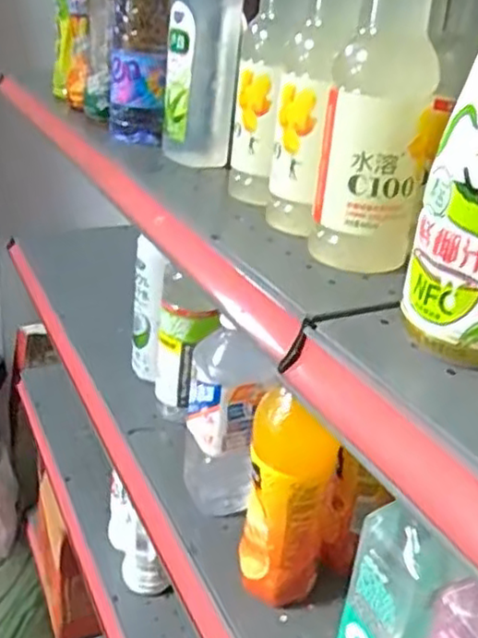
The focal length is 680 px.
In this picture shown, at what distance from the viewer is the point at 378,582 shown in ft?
1.231

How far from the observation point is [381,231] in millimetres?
409

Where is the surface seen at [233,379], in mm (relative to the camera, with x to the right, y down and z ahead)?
(-4, 49, 559)

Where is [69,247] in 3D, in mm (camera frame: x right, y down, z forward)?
(-322, -136, 1280)

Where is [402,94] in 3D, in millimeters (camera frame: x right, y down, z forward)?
(96, -131, 389)

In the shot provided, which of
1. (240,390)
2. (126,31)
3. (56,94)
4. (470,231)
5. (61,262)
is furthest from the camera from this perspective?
(61,262)

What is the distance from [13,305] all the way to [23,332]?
6.2 centimetres

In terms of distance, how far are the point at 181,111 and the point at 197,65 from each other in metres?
0.052

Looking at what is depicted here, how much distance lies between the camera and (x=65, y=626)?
1185 millimetres

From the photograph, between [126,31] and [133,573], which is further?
[133,573]

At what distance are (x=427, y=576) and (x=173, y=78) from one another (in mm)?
458

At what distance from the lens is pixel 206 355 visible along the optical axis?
58.4 cm

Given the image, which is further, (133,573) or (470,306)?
(133,573)

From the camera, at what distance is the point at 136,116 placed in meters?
0.688

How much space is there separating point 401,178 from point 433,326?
0.115 m

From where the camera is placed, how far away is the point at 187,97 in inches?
23.45

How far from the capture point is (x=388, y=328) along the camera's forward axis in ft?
1.185

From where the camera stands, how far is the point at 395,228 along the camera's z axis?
1.332 ft

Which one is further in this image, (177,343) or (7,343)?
(7,343)

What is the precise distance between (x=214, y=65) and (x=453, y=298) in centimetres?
36.7

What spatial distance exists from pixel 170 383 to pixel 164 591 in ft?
1.024

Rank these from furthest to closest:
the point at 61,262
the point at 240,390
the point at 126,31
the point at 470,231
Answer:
1. the point at 61,262
2. the point at 126,31
3. the point at 240,390
4. the point at 470,231

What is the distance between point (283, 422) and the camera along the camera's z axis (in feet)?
1.574
